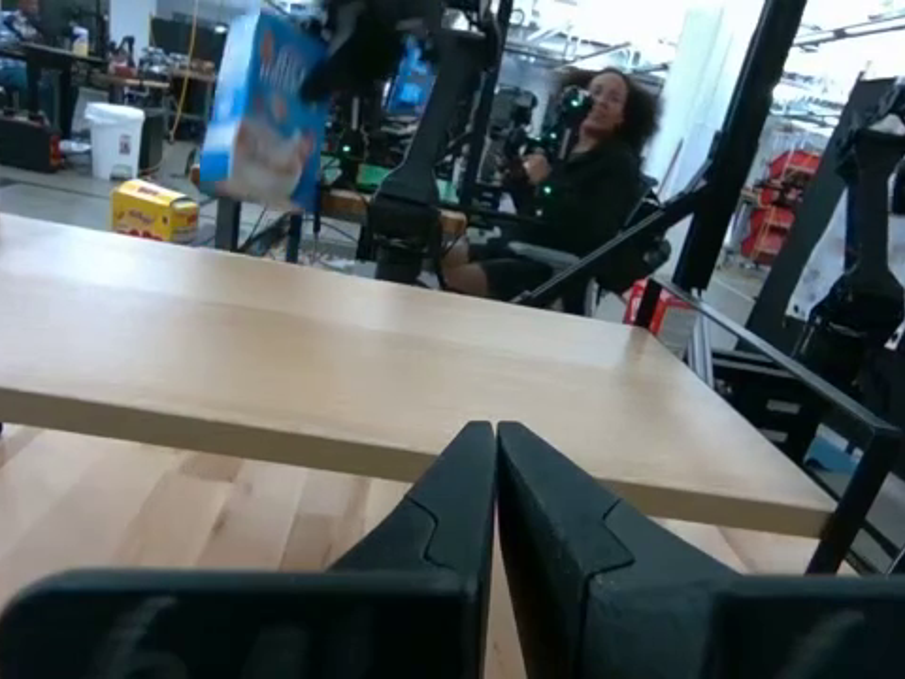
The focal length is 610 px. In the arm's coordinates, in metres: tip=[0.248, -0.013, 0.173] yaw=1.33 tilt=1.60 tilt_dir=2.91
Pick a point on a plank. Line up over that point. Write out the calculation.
Plank: at (23, 321)
Where the gripper would land: (454, 651)
Error right in the image ≈ -0.158 m
Error up in the image ≈ 0.108 m
Image right, in the arm's axes = (cos(yaw), sin(yaw)) = (cos(1.33), sin(1.33)) = (0.238, 0.971)
Image up, in the arm's axes = (-sin(yaw), cos(yaw)) = (-0.971, 0.238)
Move = error right × image right + error up × image up = -0.158 × (0.238, 0.971) + 0.108 × (-0.971, 0.238) = (-0.142, -0.128) m
New position = tip + move = (0.248, -0.013) + (-0.142, -0.128) = (0.106, -0.141) m
Distance to move = √((-0.142)² + (-0.128)²) = 0.191 m
Lined up already (within 0.02 m)? 0.191 ≥ 0.02, so no
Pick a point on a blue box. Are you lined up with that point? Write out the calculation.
Blue box: at (263, 142)
Where the gripper would land: (454, 651)
Error right in the image ≈ -0.156 m
Error up in the image ≈ 0.375 m
Image right, in the arm's axes = (cos(yaw), sin(yaw)) = (cos(1.33), sin(1.33)) = (0.238, 0.971)
Image up, in the arm's axes = (-sin(yaw), cos(yaw)) = (-0.971, 0.238)
Move = error right × image right + error up × image up = -0.156 × (0.238, 0.971) + 0.375 × (-0.971, 0.238) = (-0.401, -0.062) m
New position = tip + move = (0.248, -0.013) + (-0.401, -0.062) = (-0.153, -0.075) m
Distance to move = √((-0.401)² + (-0.062)²) = 0.406 m
Lined up (within 0.02 m)? 0.406 ≥ 0.02, so no
